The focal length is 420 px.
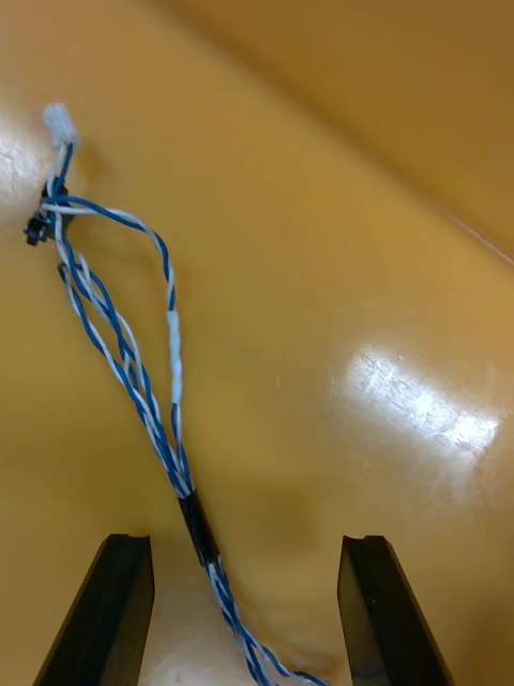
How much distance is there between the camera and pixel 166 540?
0.366ft

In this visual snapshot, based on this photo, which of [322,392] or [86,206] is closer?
[86,206]

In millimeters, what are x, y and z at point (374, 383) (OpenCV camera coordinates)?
(35, 11, 118)

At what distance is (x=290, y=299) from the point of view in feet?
0.368

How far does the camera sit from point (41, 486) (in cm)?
10.5

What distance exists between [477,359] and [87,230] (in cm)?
11.2

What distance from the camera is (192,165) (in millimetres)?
105

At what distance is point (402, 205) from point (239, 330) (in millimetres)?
56

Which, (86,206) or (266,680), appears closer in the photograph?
(86,206)

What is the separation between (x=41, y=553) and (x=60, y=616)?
0.018 metres

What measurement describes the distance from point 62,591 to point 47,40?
0.135 metres

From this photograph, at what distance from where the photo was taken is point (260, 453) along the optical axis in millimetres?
114

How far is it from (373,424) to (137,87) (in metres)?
0.107

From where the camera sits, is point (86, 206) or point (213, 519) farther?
point (213, 519)

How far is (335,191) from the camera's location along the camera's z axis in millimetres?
112

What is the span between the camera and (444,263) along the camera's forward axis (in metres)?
0.118

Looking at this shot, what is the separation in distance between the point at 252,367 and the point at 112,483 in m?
0.047

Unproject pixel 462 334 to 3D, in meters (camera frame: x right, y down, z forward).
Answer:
(0.062, -0.002, 0.121)

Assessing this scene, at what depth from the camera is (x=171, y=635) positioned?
11.4 cm

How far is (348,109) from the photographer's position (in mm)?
107

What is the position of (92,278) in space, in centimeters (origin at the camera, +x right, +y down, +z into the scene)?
(-3.6, -1.5, 9.7)
